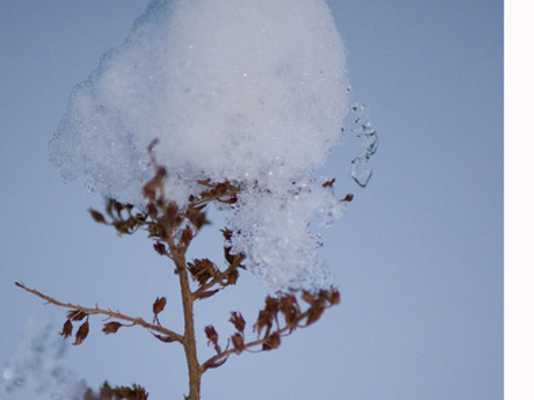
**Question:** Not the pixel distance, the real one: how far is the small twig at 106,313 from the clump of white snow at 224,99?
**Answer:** 4.7cm

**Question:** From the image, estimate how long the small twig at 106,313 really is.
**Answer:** 3.4cm

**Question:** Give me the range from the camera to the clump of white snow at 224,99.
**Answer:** 17.9cm

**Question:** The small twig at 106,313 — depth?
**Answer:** 18.2cm

